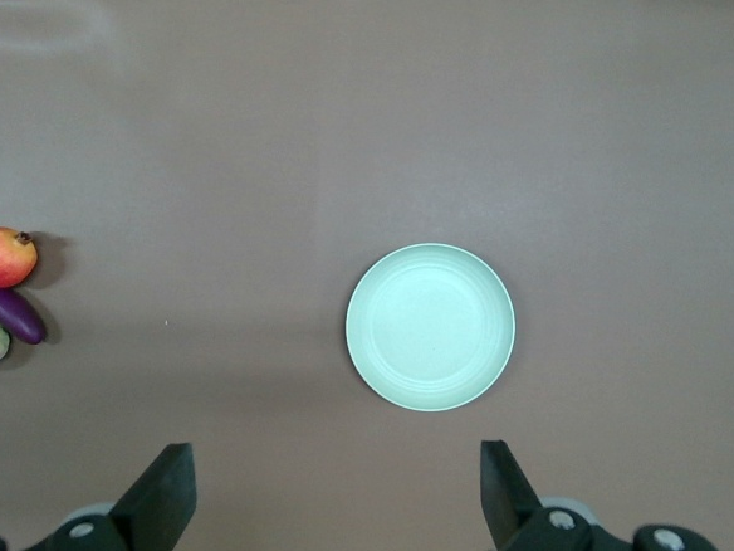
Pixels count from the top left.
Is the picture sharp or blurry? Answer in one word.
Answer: Sharp
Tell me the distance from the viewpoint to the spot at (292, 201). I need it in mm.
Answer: Somewhere near 669mm.
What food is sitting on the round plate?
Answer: None, the plate is empty.
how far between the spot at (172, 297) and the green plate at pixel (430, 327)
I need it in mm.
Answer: My estimate is 361mm.
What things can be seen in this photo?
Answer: A pale green plate, a reddish-orange fruit, a purple eggplant-like item, a pale green item partly cut off at the edge, and two dark gripper fingers are in view.
